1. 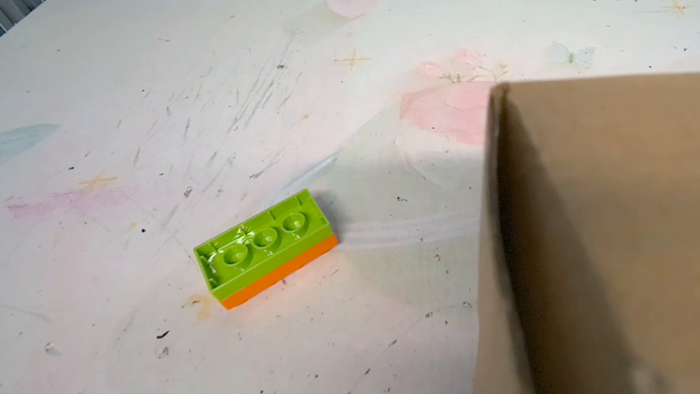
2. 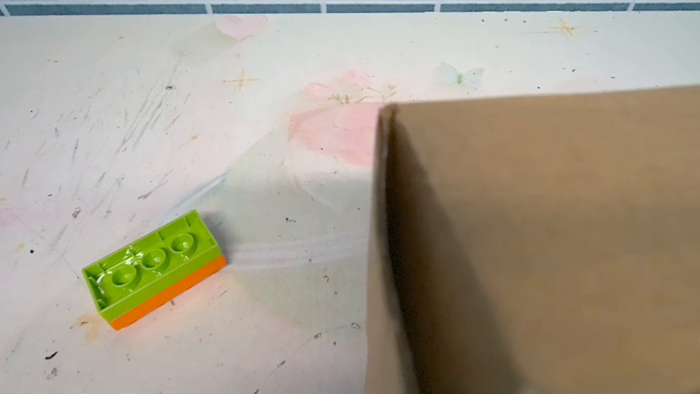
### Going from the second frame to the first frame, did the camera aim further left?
yes

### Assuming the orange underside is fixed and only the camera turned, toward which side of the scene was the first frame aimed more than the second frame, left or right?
left

